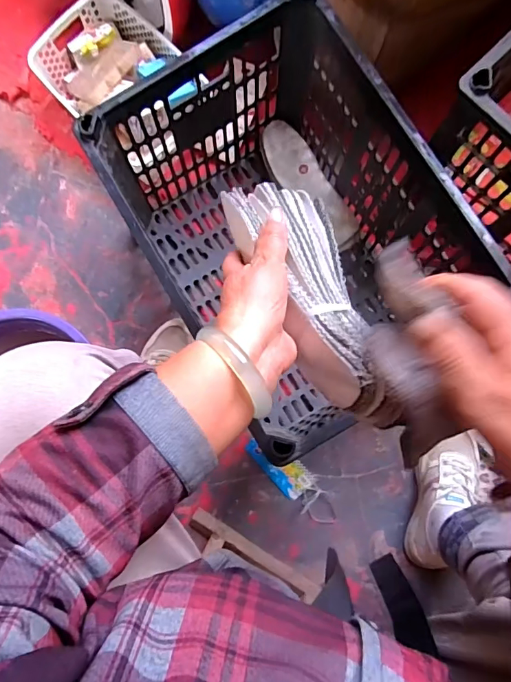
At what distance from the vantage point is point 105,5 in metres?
0.83

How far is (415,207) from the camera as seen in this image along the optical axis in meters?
0.62

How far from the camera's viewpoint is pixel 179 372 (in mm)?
285

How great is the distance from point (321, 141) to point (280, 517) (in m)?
0.63

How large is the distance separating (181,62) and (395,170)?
304 mm

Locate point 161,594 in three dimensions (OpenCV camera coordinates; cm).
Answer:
(-5.4, 14.5, 23.8)

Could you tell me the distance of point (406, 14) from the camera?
0.64m

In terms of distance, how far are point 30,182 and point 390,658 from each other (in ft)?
3.04

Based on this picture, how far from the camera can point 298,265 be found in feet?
1.17

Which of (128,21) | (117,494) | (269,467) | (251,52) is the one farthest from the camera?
(128,21)

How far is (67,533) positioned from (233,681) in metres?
0.12

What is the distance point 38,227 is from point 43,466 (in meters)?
0.71

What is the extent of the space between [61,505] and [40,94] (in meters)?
0.90

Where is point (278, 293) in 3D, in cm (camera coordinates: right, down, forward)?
(1.6, -3.2, 32.3)

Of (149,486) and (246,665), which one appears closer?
(246,665)

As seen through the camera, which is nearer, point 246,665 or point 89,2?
point 246,665

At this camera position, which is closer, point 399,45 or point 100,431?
point 100,431

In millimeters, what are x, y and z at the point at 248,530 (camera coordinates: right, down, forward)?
(-12, 325, 735)

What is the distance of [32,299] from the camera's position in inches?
32.22

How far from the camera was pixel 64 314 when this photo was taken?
0.81 metres

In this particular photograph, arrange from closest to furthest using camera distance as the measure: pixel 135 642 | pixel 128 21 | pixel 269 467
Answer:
1. pixel 135 642
2. pixel 269 467
3. pixel 128 21

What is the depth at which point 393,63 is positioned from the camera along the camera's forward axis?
0.70 meters

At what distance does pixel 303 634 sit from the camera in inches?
8.91
